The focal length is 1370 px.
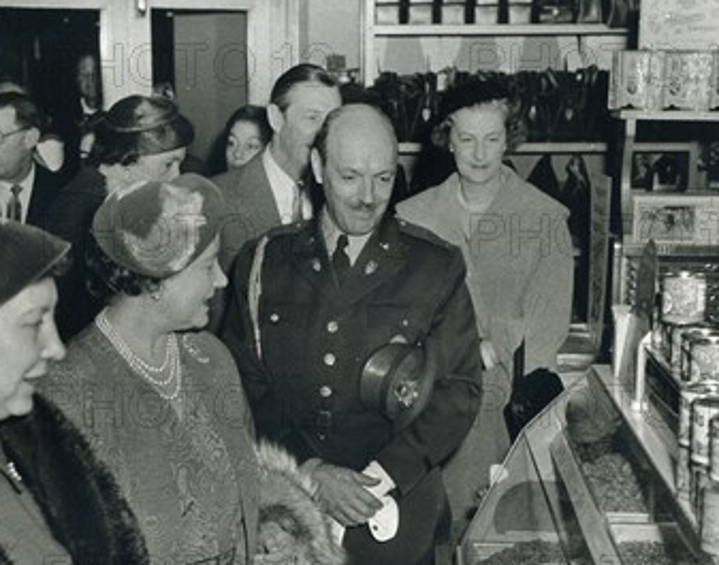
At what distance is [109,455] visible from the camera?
2153mm

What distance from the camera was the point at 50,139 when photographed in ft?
17.6

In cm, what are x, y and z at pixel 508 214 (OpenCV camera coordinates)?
(44, -20, 411)

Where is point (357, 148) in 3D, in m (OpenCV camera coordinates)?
(-0.01, -0.29, 2.95)

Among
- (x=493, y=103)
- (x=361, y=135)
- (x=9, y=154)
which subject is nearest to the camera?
(x=361, y=135)

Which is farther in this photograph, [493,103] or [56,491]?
[493,103]

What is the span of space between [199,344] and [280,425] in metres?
0.63

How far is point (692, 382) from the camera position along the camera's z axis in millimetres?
2264

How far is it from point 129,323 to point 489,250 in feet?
6.66

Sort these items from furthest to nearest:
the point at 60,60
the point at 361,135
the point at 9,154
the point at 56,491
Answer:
the point at 60,60 > the point at 9,154 > the point at 361,135 > the point at 56,491

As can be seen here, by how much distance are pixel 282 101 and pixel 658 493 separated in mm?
2101

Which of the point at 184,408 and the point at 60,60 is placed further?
the point at 60,60

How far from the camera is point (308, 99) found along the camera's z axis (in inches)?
157

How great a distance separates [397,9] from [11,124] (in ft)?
6.03

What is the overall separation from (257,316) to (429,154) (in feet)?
9.27

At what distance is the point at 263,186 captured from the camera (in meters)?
3.95

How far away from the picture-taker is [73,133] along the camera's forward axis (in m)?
6.40

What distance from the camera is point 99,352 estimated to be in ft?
7.30

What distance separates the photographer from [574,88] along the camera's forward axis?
233 inches

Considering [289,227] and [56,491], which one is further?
[289,227]

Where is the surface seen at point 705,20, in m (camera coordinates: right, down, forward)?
(1.18, -0.90, 4.87)

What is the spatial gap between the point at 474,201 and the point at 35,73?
288 cm

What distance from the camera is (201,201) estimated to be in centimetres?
230
